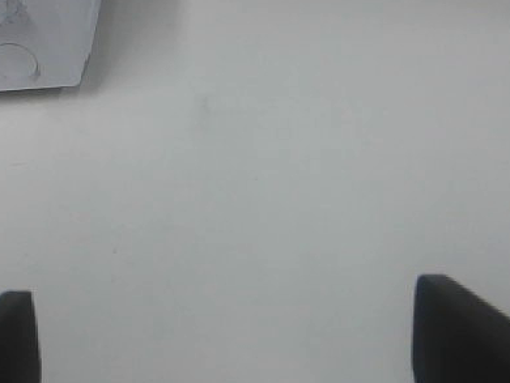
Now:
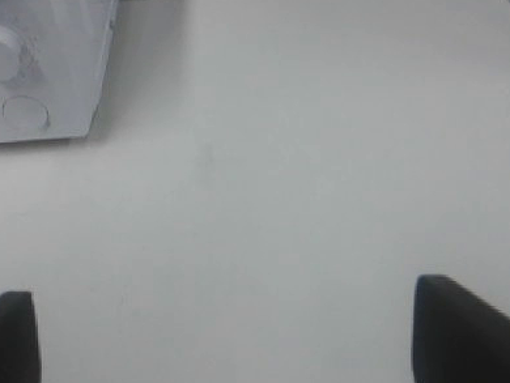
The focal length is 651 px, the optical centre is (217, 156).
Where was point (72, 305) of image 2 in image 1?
[63, 257]
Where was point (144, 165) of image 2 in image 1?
[137, 117]
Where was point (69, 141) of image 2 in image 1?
[61, 91]
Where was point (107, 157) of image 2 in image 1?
[99, 109]
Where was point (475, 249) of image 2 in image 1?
[473, 203]
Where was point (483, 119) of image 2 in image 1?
[485, 72]
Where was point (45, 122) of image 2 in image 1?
[34, 71]
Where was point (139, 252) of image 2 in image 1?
[131, 205]
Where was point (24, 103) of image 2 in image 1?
[12, 52]
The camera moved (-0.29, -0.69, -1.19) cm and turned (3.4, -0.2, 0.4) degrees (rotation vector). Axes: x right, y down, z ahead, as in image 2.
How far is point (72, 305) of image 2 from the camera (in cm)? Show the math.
In image 1: (63, 257)
Lens distortion: small
Corrected for the turn = (63, 257) rotated by (-3.4, 0.2, -0.4) degrees = (65, 298)
Shift in x = 65 − 72 = -7 px, too small to triangulate
Depth by eye ≈ 44.8 cm
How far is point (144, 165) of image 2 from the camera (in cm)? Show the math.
In image 1: (137, 117)
Lens distortion: small
Corrected for the turn = (137, 117) rotated by (-3.4, 0.2, -0.4) degrees = (139, 156)
Shift in y = 156 − 165 = -9 px, too small to triangulate
Depth by eye ≈ 54.1 cm
